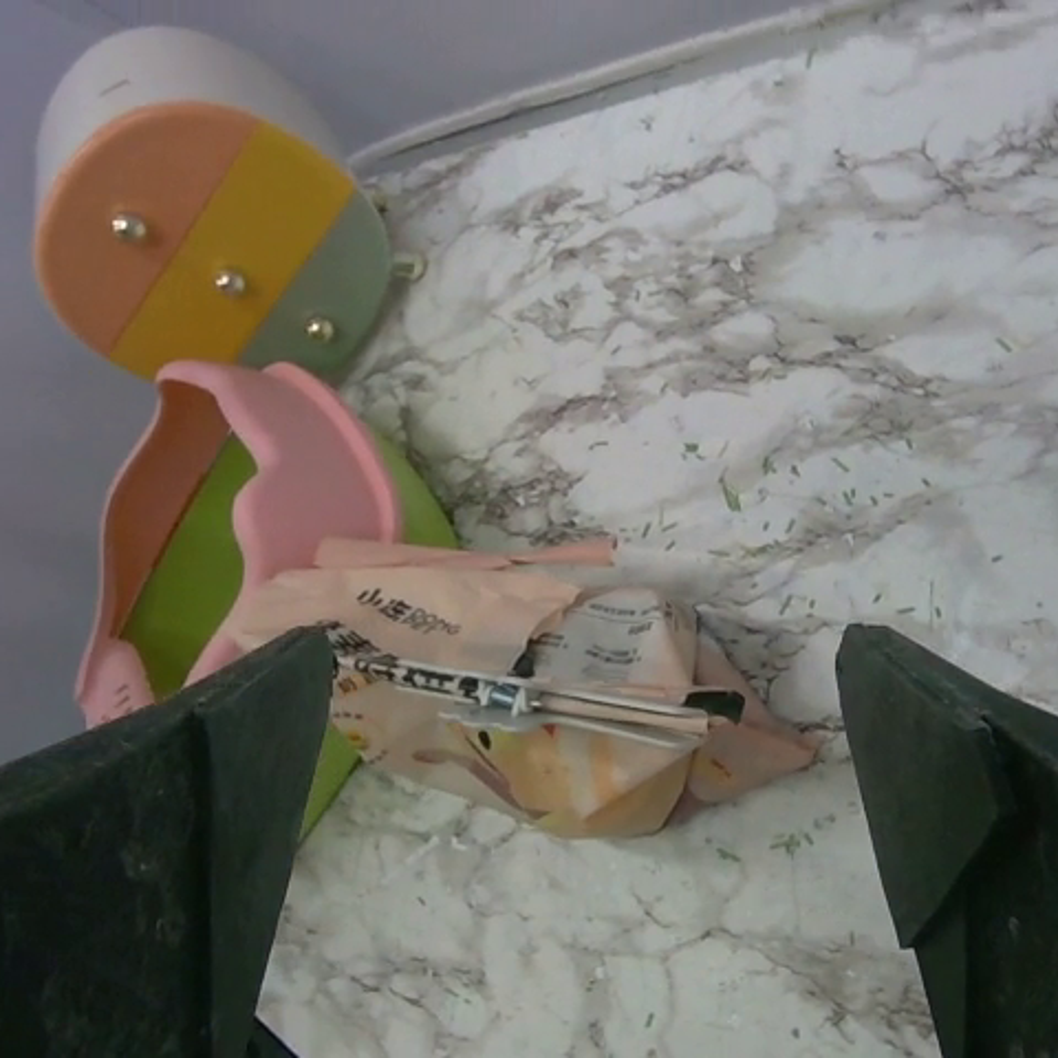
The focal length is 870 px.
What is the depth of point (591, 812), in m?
0.367
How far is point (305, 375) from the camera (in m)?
0.624
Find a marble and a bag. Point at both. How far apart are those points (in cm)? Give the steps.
Marble: at (918, 325), depth ≈ 43.7 cm
Bag: at (433, 618), depth ≈ 43.7 cm
Difference across the image ≈ 28.6 cm
Depth difference = 43.7 − 43.7 = 0.0 cm
Distance = √(difference across the image² + depth difference²) = √(28.6² + 0.0²) = 28.6 cm
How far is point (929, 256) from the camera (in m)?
0.444
